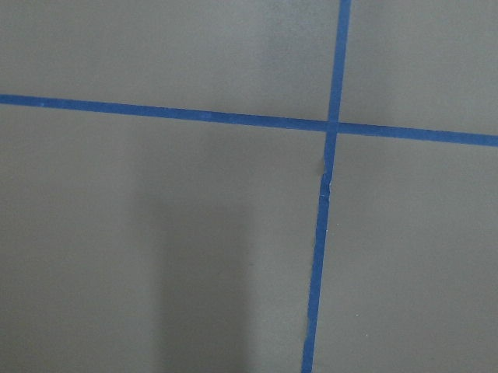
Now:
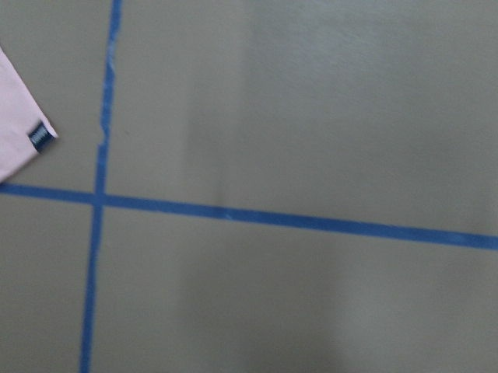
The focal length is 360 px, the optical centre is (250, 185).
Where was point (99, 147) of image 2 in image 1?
out of view
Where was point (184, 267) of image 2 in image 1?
out of view
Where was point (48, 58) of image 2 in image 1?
out of view
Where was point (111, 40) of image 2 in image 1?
out of view
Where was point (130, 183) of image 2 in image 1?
out of view
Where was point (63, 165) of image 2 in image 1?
out of view
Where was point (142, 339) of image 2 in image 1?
out of view
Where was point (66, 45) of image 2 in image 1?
out of view
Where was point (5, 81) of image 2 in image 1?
out of view
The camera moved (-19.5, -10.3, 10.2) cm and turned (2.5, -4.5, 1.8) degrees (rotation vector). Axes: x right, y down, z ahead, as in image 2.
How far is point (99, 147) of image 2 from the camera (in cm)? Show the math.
In image 1: out of view, so can't triangulate
Estimated depth ≈ 30.3 cm
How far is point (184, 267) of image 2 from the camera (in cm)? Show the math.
In image 1: out of view, so can't triangulate
Estimated depth ≈ 28.8 cm
